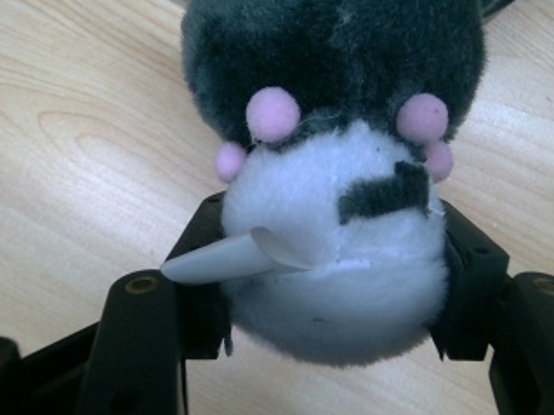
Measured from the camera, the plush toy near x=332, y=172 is 0.057 m away.
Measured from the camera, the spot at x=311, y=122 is 0.060 m away.
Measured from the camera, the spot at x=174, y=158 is 0.181 m away.
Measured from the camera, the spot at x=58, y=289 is 0.189 m away.
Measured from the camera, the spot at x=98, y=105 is 0.182 m away.
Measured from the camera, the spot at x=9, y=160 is 0.187 m away.
